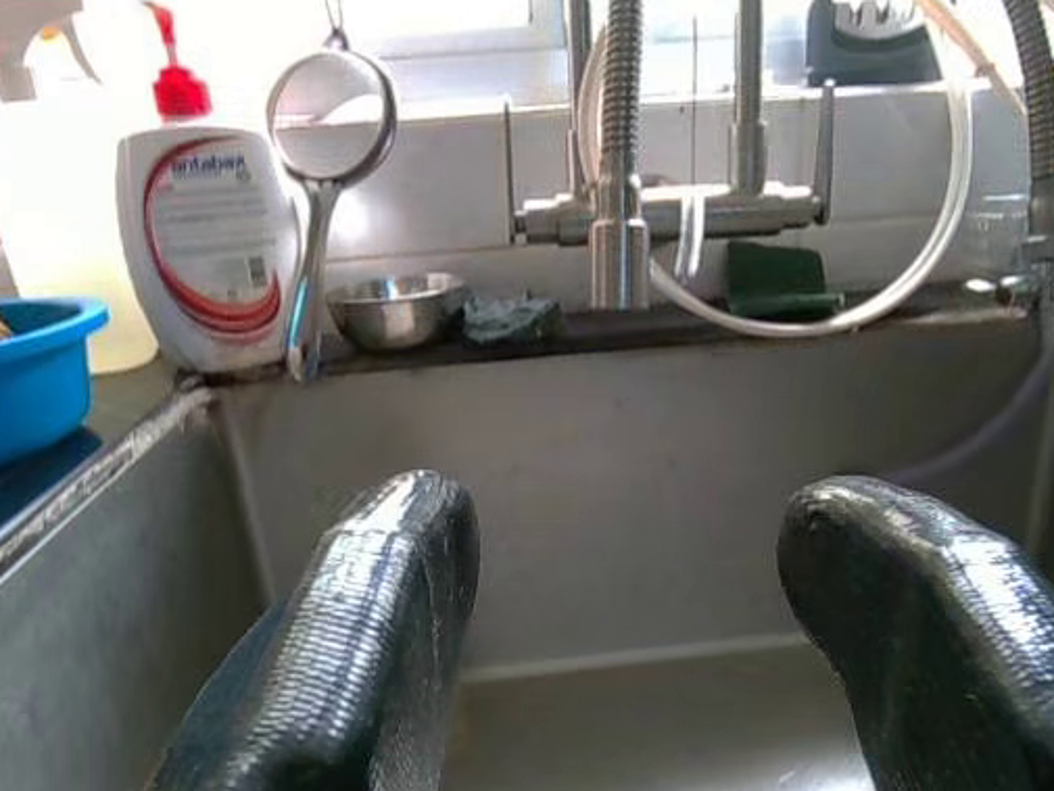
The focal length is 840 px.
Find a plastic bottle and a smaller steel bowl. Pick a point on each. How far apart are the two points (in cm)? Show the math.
Plastic bottle: at (209, 228), depth ≈ 45.2 cm
Smaller steel bowl: at (395, 312), depth ≈ 47.5 cm
Gap across the image ≈ 10.5 cm
Depth gap = 47.5 - 45.2 = 2.3 cm
Distance = sqrt(gap across the image^2 + depth gap^2) = sqrt(10.5^2 + 2.3^2) = 10.7 cm
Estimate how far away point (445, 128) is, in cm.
49.7
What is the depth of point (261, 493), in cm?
50.6
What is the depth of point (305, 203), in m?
0.484
